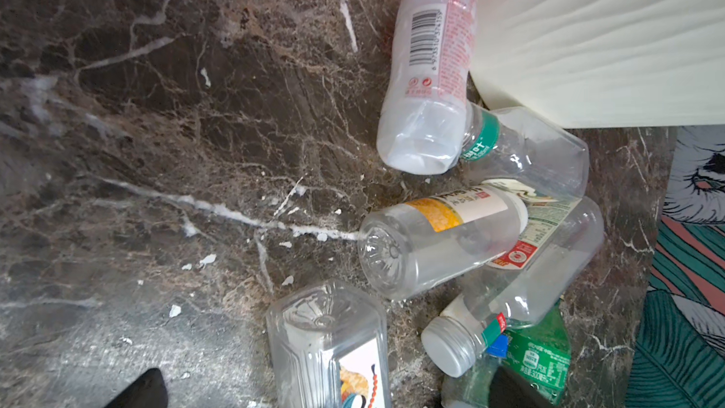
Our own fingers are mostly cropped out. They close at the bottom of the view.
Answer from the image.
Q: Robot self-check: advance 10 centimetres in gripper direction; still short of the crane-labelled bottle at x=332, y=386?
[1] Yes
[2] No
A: 2
